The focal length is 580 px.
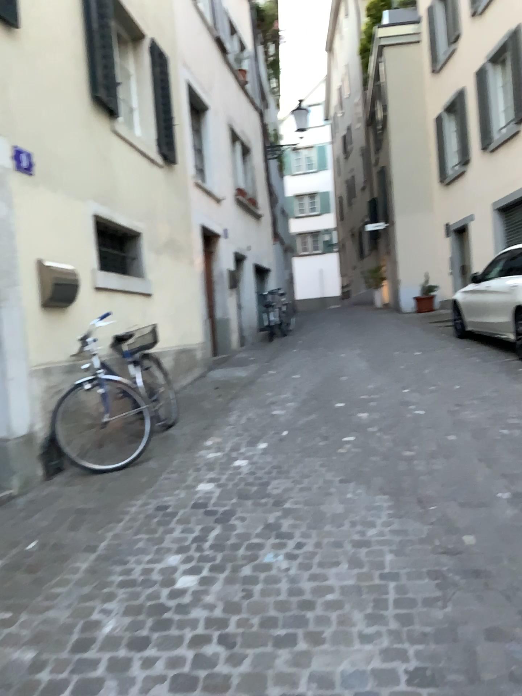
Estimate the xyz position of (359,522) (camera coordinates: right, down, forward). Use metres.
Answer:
(0.50, 0.91, 2.94)

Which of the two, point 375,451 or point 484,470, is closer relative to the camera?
point 484,470

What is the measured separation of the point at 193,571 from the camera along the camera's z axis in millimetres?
2578

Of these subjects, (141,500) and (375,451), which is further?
(375,451)

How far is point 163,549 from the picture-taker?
2.81 m

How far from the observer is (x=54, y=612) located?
236 cm

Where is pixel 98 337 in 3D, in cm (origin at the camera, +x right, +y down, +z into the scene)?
(-123, -2, 442)

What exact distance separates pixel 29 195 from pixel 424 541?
326 centimetres

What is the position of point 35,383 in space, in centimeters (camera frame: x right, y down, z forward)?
(-151, 29, 392)

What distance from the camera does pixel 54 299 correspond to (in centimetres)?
408

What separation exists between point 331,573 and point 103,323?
280 cm

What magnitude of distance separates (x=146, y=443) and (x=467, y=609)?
282cm

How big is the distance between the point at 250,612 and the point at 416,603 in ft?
2.07

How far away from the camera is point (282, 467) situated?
3.82m

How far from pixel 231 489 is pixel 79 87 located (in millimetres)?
3375

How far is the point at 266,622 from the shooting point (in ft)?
7.10

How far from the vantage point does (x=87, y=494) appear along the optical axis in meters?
3.56

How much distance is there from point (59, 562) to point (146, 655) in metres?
0.92

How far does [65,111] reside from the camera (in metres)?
4.46

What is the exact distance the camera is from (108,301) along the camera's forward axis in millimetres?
4957
